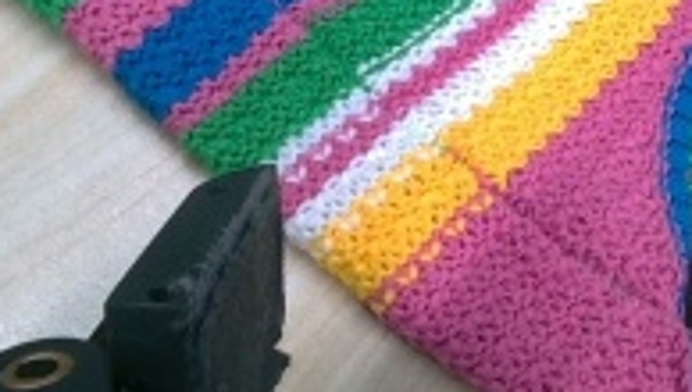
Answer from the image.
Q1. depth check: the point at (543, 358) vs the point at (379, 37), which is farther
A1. the point at (379, 37)

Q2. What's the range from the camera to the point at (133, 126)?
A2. about 14.7 centimeters

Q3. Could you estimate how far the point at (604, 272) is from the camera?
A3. about 13.4 centimeters

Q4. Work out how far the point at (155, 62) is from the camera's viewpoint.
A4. about 14.4 centimeters

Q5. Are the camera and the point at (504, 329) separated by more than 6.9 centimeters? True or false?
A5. true

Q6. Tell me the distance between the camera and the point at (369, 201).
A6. about 13.6 centimeters

